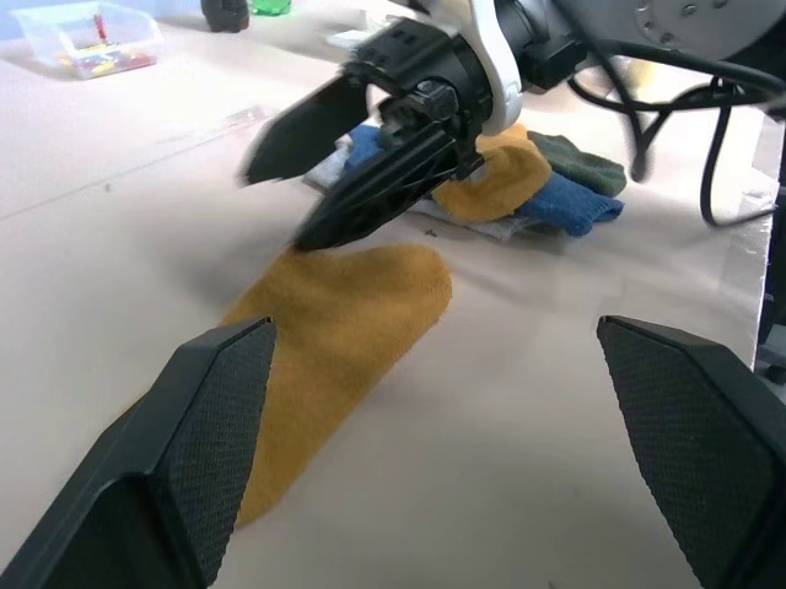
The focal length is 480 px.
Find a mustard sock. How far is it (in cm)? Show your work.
Location: (517, 172)
Edge pixels: (447, 213), (534, 144)
Apparent size = √((534 - 447)² + (213 - 144)²) = 111 px
True size ≈ 6.2 cm
Distance from the camera = focal length · true size / apparent size = 480 · 6.2 / 111 = 26.8 cm
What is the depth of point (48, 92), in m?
0.441
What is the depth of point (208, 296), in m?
0.237
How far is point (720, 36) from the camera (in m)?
0.200
